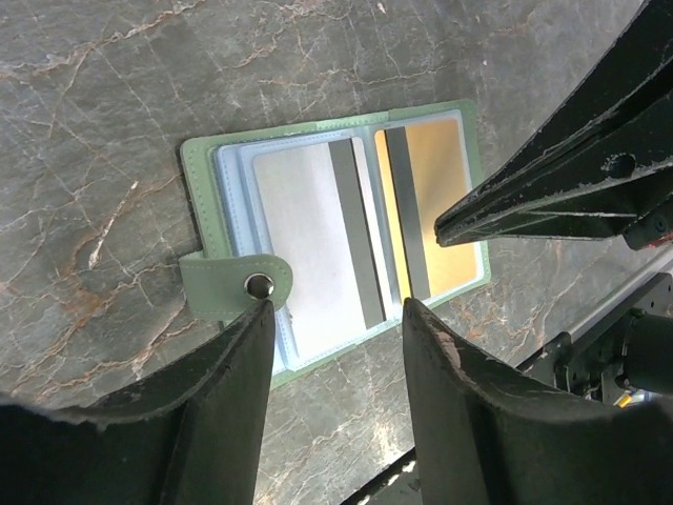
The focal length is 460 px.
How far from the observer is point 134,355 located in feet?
0.531

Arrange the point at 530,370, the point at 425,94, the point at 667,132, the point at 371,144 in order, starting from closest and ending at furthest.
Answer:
the point at 667,132 < the point at 371,144 < the point at 425,94 < the point at 530,370

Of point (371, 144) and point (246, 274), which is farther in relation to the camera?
point (371, 144)

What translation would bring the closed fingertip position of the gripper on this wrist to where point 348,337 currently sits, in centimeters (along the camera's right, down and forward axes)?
(0.5, 1.9, 5.4)

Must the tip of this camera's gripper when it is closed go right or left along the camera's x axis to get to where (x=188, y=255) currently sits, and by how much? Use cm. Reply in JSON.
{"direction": "left", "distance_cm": 5.5}

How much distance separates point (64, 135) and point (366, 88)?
0.419ft

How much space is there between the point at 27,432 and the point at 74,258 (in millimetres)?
127

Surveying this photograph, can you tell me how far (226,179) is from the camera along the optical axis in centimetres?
17.0

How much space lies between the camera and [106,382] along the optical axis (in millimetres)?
157

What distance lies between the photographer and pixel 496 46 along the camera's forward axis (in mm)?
267

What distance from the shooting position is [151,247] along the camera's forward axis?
16.3 cm

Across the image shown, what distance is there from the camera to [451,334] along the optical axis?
110mm

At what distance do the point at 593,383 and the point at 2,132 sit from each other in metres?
0.389

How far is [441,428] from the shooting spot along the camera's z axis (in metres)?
0.090

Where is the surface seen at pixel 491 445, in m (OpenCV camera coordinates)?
(0.021, 0.026, 0.060)

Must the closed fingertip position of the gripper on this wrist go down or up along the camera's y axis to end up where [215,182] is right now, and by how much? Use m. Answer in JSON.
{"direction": "up", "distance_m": 0.045}

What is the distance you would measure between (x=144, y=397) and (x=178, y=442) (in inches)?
0.64

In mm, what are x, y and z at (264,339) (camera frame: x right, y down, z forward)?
(-20, 24, 128)

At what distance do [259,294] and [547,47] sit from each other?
0.264 metres

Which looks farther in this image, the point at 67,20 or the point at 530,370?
the point at 530,370

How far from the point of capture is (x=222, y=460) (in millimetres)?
83

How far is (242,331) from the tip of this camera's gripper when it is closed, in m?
0.044

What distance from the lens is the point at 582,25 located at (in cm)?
32.0

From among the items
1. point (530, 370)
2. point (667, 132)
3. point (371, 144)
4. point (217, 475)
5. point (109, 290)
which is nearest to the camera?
point (217, 475)

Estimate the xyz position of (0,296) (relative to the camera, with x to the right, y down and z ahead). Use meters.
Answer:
(-0.102, 0.013, 0.139)

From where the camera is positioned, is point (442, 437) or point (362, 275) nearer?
point (442, 437)

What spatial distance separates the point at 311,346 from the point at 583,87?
0.466ft
